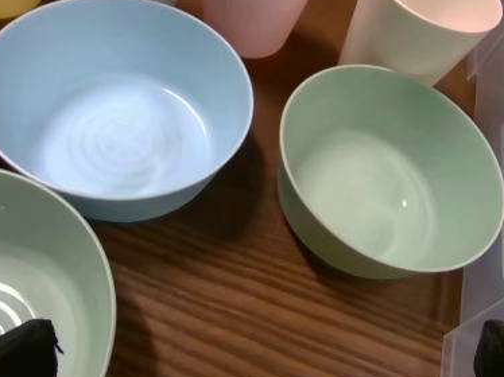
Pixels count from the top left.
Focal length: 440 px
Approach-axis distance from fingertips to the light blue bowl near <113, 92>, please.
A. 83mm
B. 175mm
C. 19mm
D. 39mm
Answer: B. 175mm
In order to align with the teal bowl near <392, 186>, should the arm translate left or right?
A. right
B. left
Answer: A. right
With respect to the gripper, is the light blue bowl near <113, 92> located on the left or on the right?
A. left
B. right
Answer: A. left
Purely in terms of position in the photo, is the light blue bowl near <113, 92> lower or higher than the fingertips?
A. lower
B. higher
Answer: B. higher
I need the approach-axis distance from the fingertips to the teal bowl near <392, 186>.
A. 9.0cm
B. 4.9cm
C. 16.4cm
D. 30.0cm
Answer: C. 16.4cm
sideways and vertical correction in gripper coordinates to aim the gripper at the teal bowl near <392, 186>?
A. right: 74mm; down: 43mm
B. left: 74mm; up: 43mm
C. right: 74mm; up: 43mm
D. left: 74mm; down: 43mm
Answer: A. right: 74mm; down: 43mm
